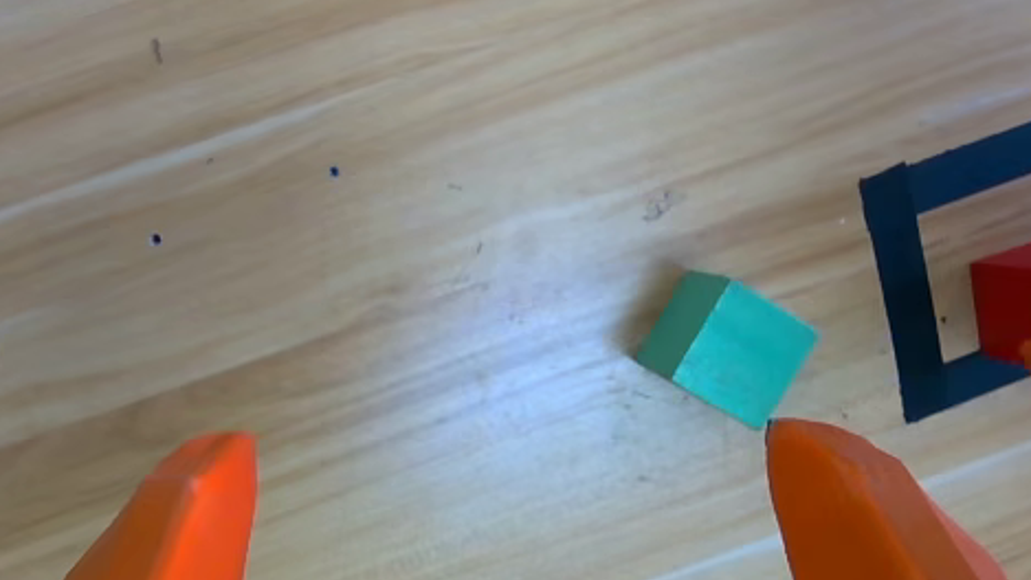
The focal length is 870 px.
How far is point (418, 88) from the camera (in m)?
0.304
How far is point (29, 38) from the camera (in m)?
0.285
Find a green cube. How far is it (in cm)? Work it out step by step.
Location: (722, 339)
Edges: (666, 309), (789, 382)
Apparent size = sqrt((789 - 666)^2 + (382 - 309)^2) = 143 px
Real size: about 5.1 cm
Depth = focal length * real size / apparent size = 870 * 5.1 / 143 = 31.0 cm
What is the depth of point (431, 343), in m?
0.325
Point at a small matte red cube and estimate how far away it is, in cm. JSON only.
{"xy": [1005, 282], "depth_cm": 32.7}
